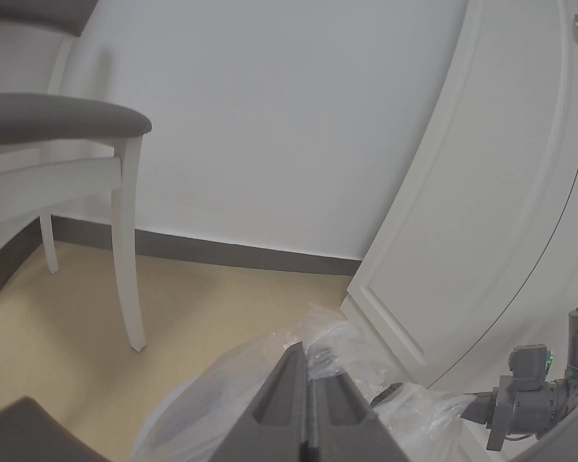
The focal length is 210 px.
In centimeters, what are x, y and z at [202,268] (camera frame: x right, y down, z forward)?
(-29.5, 12.3, 67.1)

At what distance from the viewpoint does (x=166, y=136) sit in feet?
1.618

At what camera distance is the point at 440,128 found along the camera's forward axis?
0.428 meters

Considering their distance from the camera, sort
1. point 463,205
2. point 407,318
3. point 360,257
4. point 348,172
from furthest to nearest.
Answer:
point 360,257, point 348,172, point 407,318, point 463,205

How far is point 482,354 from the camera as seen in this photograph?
25.5 cm

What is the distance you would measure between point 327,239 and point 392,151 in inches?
17.35

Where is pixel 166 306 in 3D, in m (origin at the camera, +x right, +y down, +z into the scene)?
(-0.323, 0.192, 0.475)

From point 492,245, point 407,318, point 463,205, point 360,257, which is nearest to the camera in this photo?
point 492,245

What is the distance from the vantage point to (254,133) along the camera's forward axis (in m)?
0.562

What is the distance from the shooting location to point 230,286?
2.097ft

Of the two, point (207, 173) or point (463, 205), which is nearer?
point (463, 205)

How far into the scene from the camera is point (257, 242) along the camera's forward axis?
0.741 meters

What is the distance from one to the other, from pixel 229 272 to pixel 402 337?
1.882 feet

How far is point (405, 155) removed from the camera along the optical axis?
74.2 cm

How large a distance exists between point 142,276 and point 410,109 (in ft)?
3.547

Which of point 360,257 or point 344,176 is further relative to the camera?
point 360,257

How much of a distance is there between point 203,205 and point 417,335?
2.279 ft

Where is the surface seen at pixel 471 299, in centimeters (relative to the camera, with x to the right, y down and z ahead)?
(36.9, 13.7, 30.9)

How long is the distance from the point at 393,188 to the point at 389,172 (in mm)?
79

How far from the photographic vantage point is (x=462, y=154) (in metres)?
0.371

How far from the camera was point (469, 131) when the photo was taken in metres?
0.353

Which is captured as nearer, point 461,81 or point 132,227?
point 132,227

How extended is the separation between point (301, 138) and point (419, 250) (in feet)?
1.532
